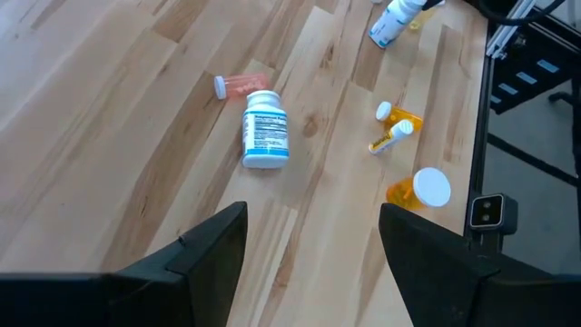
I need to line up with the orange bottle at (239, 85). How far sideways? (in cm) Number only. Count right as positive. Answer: -7.7
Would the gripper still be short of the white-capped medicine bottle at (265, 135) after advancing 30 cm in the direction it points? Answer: no
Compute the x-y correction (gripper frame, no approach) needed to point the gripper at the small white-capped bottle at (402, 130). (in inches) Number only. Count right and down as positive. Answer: [4.5, 0.8]
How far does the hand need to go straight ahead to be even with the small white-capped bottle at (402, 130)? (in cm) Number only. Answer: 23.2
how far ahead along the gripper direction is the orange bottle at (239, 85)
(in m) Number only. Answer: 0.280
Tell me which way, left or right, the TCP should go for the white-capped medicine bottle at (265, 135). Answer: left
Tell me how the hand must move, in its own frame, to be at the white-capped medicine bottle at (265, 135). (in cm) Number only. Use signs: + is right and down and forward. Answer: [-4.0, 2.3, 21.6]
